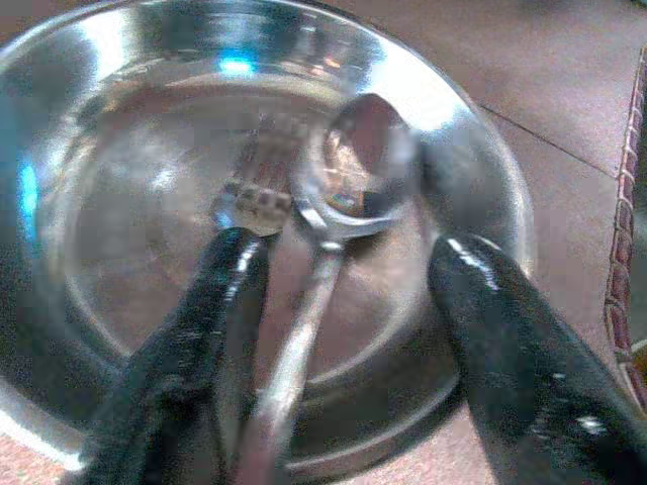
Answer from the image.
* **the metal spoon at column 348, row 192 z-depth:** 14 centimeters
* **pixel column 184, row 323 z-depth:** 7 centimeters
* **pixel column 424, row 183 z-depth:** 16 centimeters
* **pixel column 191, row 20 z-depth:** 16 centimeters
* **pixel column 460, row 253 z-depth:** 9 centimeters
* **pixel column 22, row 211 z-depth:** 13 centimeters
